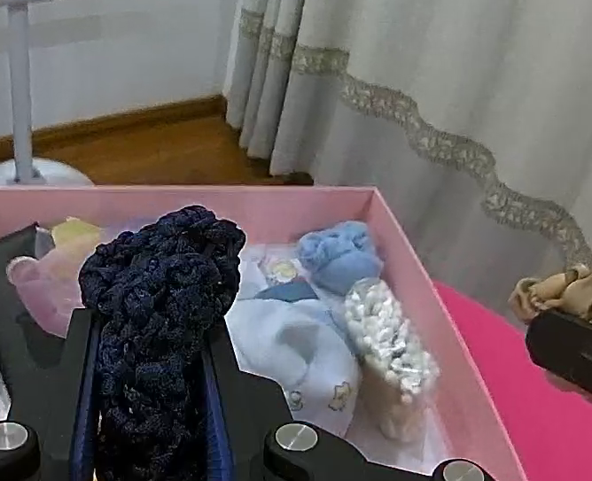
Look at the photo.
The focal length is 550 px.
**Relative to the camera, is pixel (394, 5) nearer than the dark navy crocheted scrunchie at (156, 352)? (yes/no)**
no

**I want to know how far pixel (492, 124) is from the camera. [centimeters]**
117.0 cm

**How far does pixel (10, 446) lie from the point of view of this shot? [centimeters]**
7.0 cm

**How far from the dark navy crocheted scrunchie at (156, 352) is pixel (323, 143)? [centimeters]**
153.1 cm

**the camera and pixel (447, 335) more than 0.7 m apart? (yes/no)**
no

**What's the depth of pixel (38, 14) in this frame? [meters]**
1.352 m

